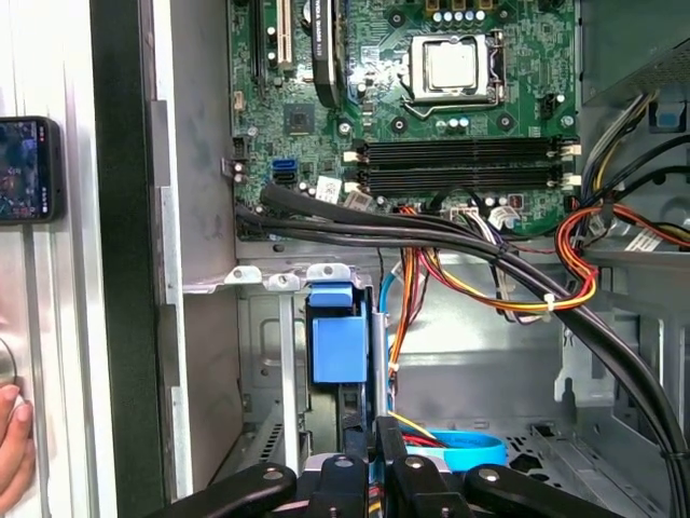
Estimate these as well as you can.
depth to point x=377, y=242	24 cm
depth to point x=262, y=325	33 cm
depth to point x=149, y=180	15 cm
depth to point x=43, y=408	34 cm
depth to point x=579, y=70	31 cm
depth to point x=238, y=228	31 cm
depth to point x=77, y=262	34 cm
